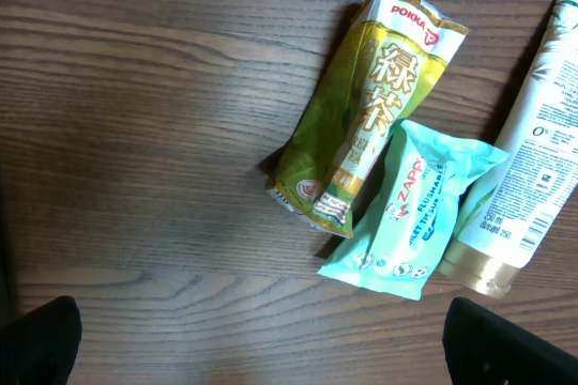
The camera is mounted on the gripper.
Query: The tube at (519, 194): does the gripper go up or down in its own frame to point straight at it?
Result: down
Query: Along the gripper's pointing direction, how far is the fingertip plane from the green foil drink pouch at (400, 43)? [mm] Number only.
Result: 117
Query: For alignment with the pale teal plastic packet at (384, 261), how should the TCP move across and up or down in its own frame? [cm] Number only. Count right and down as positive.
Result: [+8.7, +7.1]
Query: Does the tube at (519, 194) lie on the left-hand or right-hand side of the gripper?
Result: right
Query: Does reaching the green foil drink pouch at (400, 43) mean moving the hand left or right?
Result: right
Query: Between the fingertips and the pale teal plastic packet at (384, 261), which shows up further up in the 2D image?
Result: the pale teal plastic packet at (384, 261)
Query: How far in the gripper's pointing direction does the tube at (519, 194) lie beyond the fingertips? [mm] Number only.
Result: 124
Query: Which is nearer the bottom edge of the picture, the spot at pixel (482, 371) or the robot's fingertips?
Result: the spot at pixel (482, 371)
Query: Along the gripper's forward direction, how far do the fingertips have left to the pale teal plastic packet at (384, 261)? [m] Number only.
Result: 0.118
